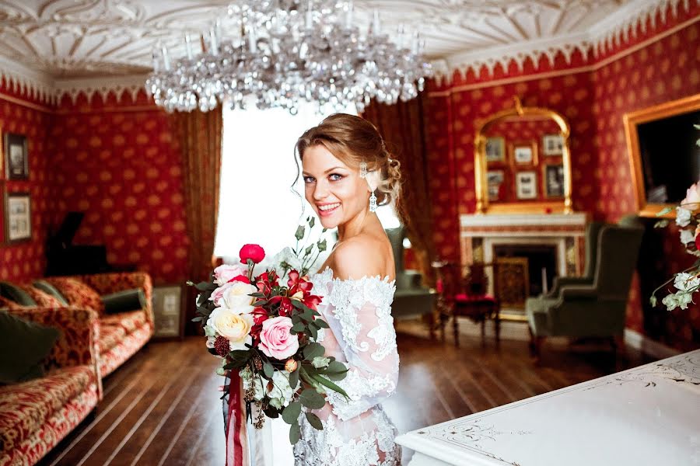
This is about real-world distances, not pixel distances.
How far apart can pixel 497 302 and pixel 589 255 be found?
102cm

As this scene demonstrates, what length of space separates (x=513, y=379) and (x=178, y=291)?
400 cm

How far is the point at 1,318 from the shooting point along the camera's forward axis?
13.1ft

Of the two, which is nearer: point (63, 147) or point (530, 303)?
point (530, 303)

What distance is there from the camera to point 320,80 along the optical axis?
4.48 metres

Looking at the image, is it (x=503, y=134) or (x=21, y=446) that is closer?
(x=21, y=446)

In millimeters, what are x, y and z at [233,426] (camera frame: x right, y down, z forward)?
(-260, 433, 1374)

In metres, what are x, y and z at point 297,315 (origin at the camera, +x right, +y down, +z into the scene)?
(-0.11, 0.18, 1.32)

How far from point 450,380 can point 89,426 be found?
279cm

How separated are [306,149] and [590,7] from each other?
508 cm

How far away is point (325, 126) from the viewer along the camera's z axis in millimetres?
1567

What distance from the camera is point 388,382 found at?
4.87 feet

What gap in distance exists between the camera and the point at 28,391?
12.0 feet

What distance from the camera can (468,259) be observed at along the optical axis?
7344 mm

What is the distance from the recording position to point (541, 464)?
1.13 metres

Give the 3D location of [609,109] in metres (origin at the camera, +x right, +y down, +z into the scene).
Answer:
(2.73, -1.30, 6.45)

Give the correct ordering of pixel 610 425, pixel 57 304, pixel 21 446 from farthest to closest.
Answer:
pixel 57 304 > pixel 21 446 > pixel 610 425

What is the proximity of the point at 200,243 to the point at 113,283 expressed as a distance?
1237 millimetres

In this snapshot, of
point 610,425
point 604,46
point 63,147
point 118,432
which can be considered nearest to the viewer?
point 610,425

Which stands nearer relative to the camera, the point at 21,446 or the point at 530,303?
the point at 21,446

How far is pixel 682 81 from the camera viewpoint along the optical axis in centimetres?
513

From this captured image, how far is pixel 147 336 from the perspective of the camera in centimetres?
641

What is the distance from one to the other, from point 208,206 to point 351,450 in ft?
20.9
